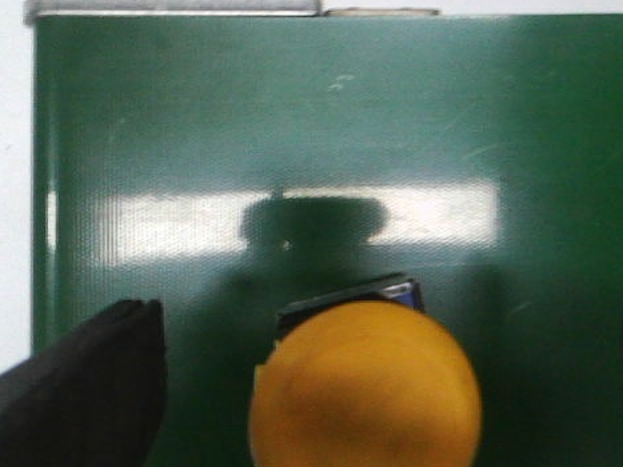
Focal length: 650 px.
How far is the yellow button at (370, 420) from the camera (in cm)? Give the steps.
True size ≈ 3.8 cm
Edge pixels: (250, 420), (479, 420)
Size in the image = 479 - 250 = 229 px
Distance from the camera = focal length × true size / size in the image = 650 × 3.8 / 229 = 10.8 cm
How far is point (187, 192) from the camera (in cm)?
17.7
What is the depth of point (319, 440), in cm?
10.7
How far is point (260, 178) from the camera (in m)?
0.18
